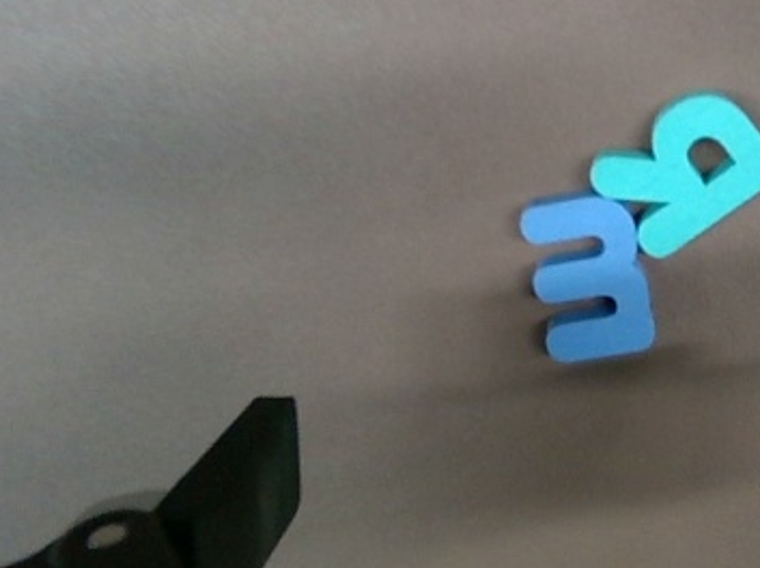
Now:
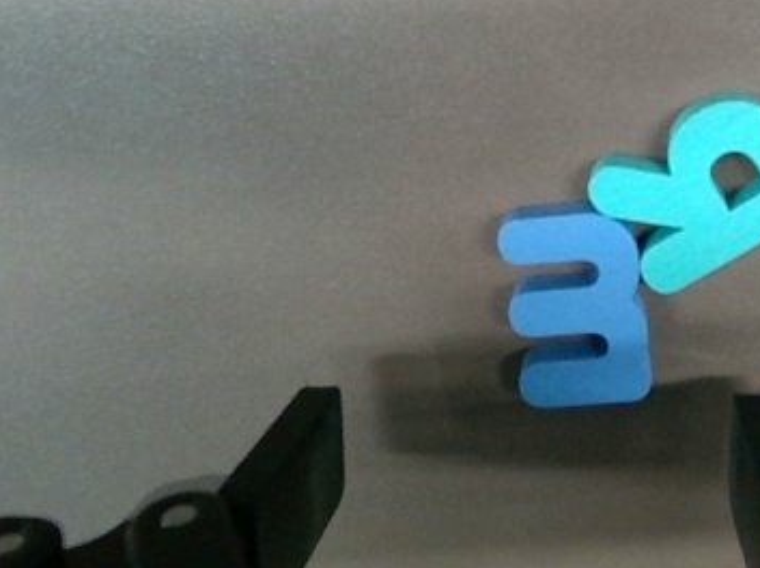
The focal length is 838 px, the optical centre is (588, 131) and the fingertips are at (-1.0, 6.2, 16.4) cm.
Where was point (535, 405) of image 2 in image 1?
[560, 361]
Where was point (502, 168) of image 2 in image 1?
[519, 167]
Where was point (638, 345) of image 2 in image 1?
[641, 302]
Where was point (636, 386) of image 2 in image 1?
[642, 337]
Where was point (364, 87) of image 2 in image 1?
[402, 109]
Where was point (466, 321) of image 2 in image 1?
[498, 297]
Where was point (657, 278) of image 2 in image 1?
[652, 245]
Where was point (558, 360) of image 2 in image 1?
[577, 321]
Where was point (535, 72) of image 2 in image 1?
[539, 86]
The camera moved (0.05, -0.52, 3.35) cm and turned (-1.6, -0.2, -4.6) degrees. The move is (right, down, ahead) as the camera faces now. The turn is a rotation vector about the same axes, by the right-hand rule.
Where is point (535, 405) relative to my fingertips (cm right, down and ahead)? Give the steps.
Same point in image 1: (560, 361)
Lens distortion: small
Without the rotation = (560, 361) rotated by (1.6, 0.2, 4.6) degrees = (546, 333)
Shift in y = 333 - 405 = -72 px
Pixels from centre = 333 - 131 = 202 px
Depth = (focal length × move down - pixels from centre × move ahead) / shift = (838 × (-0.52) - 202 × 3.35) / (-72) = (-435.76 - 676.7) / (-72) = -1112.46 / (-72) = 15.5 cm
Right of the camera = (x - centre x) × depth / focal length = (535 - 588) × 15.5 / 838 = -1.0 cm
Down from the camera = (y - centre y) × depth / focal length = (405 - 131) × 15.5 / 838 = 5.1 cm
From the fingertips = (right, down, depth) - fingertips = (-1.0, 5.1, 15.5) - (-1.0, 6.2, 16.4) = (0.0, -1.1, -0.9) cm
Would closing now pinch that exact spot? maybe
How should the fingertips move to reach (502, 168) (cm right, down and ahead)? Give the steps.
Same point in image 1: (519, 167)
Lens distortion: small
Without the rotation = (519, 167) rotated by (1.6, 0.2, 4.6) degrees = (520, 138)
Shift in y = 138 - 168 = -30 px
Pixels from centre = 138 - 131 = 7 px
Depth = (focal length × move down - pixels from centre × move ahead) / shift = (838 × (-0.52) - 7 × 3.35) / (-30) = (-435.76 - 23.45) / (-30) = -459.21 / (-30) = 15.3 cm
Right of the camera = (x - centre x) × depth / focal length = (502 - 588) × 15.3 / 838 = -1.6 cm
Down from the camera = (y - centre y) × depth / focal length = (168 - 131) × 15.3 / 838 = 0.7 cm
From the fingertips = (right, down, depth) - fingertips = (-1.6, 0.7, 15.3) - (-1.0, 6.2, 16.4) = (-0.6, -5.5, -1.1) cm
Would closing now pinch that exact spot? no
